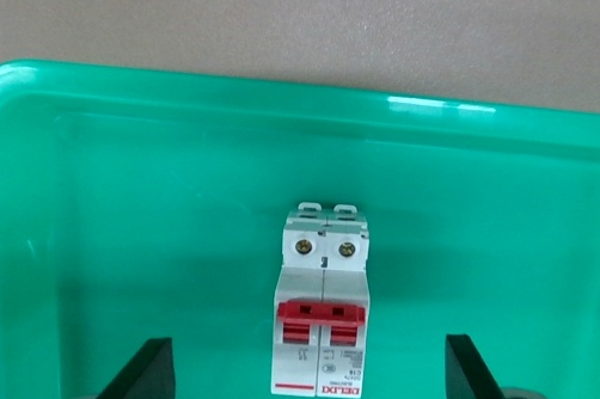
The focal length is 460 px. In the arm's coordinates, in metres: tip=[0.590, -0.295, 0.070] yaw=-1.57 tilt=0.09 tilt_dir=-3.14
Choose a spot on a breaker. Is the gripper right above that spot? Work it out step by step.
Breaker: pixel (322, 307)
Spot straight below the gripper: (310, 331)
Gap right in the image ≈ 0.005 m
Gap up in the image ≈ 0.011 m
Image right, in the arm's axes = (cos(yaw), sin(yaw)) = (cos(-1.57), sin(-1.57)) = (0.001, -1.000)
Image up, in the arm's axes = (-sin(yaw), cos(yaw)) = (1.000, 0.001)
Move = gap right × image right + gap up × image up = 0.005 × (0.001, -1.000) + 0.011 × (1.000, 0.001) = (0.011, -0.005) m
New position = tip + move = (0.590, -0.295) + (0.011, -0.005) = (0.601, -0.300) m
Length of the move = √(0.011² + (-0.005)²) = 0.012 m
Lined up (within 0.02 m)? 0.012 < 0.02, so yes
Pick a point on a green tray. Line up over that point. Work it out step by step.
Green tray: pixel (551, 246)
Spot straight below the gripper: (310, 331)
Gap right in the image ≈ 0.119 m
Gap up in the image ≈ 0.009 m
Image right, in the arm's axes = (cos(yaw), sin(yaw)) = (cos(-1.57), sin(-1.57)) = (0.001, -1.000)
Image up, in the arm's axes = (-sin(yaw), cos(yaw)) = (1.000, 0.001)
Move = gap right × image right + gap up × image up = 0.119 × (0.001, -1.000) + 0.009 × (1.000, 0.001) = (0.009, -0.119) m
New position = tip + move = (0.590, -0.295) + (0.009, -0.119) = (0.599, -0.414) m
Length of the move = √(0.009² + (-0.119)²) = 0.119 m
Lined up to begin with (within 0.02 m)? 0.119 ≥ 0.02, so no
